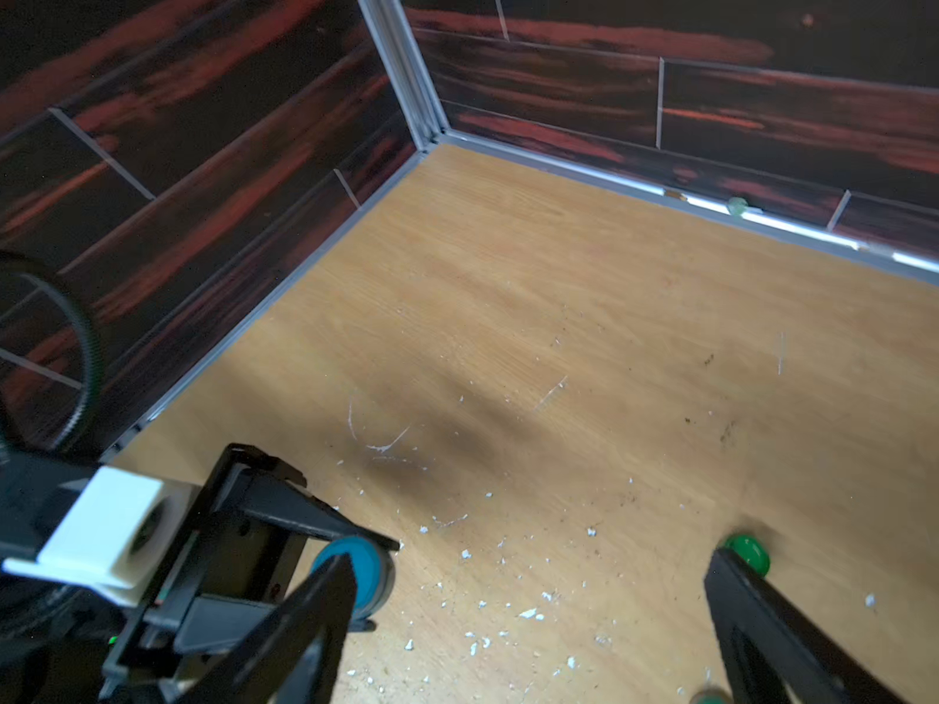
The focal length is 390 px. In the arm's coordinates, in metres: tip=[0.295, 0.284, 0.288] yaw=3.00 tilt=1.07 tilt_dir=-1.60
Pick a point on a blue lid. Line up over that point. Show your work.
Blue lid: pixel (362, 551)
Spot straight below the gripper: (586, 618)
Offset right in the image ≈ -0.091 m
Offset up in the image ≈ 0.017 m
Image right, in the arm's axes = (cos(yaw), sin(yaw)) = (cos(3.00), sin(3.00)) = (-0.990, 0.141)
Image up, in the arm's axes = (-sin(yaw), cos(yaw)) = (-0.141, -0.990)
Move = offset right · image right + offset up · image up = -0.091 · (-0.990, 0.141) + 0.017 · (-0.141, -0.990) = (0.088, -0.030) m
New position = tip + move = (0.295, 0.284) + (0.088, -0.030) = (0.383, 0.254) m
Length of the move = √(0.088² + (-0.030)²) = 0.093 m
Lined up to begin with (within 0.02 m)? 0.093 ≥ 0.02, so no
